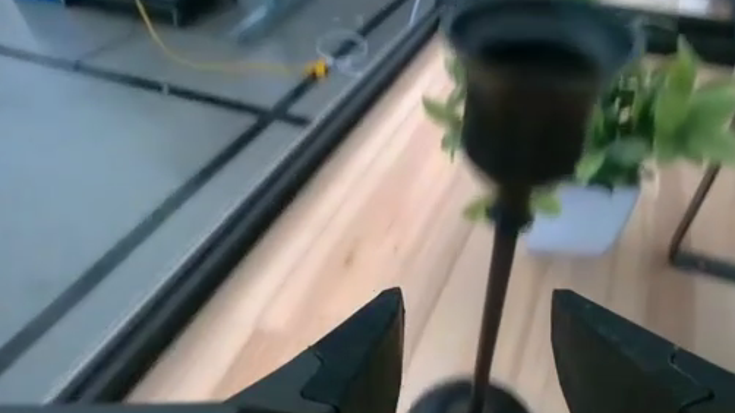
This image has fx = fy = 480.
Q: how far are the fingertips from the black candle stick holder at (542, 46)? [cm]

5.9 cm

